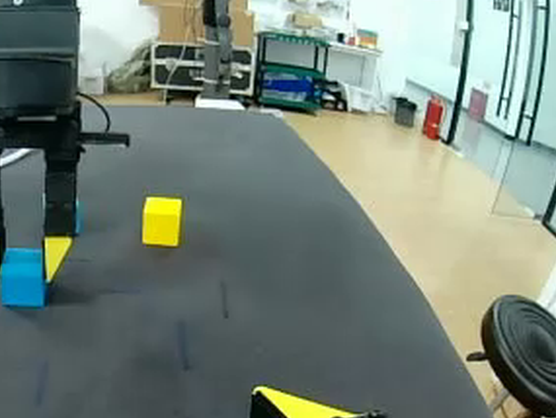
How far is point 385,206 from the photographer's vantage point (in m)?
2.455

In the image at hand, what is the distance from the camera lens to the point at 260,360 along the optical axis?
0.247 meters

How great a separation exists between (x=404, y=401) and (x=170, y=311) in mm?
172

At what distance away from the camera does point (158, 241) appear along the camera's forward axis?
1.098 feet

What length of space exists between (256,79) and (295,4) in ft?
3.801

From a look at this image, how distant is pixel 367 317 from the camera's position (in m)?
0.308

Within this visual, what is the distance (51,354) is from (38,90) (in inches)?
6.08

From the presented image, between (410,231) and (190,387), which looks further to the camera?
(410,231)

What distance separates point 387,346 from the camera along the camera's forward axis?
0.283 m

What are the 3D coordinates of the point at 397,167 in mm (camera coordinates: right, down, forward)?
(967, -334, 3188)

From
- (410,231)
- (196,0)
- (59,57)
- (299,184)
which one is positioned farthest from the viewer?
(196,0)

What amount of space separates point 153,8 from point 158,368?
4.326 metres

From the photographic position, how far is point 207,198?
1.404 feet

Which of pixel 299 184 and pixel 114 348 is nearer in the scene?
pixel 114 348

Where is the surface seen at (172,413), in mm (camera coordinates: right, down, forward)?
(-50, 109, 197)

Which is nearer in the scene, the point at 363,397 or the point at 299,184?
the point at 363,397

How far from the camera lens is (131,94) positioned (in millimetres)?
3870

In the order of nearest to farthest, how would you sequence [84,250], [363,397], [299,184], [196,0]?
[363,397] < [84,250] < [299,184] < [196,0]

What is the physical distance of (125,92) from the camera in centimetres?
387.5

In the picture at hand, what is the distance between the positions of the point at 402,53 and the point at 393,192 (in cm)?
292.5

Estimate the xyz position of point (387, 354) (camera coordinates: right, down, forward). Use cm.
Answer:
(8.4, 9.7, 27.6)

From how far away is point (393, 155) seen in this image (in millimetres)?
3443

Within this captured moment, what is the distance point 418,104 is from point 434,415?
513.5cm
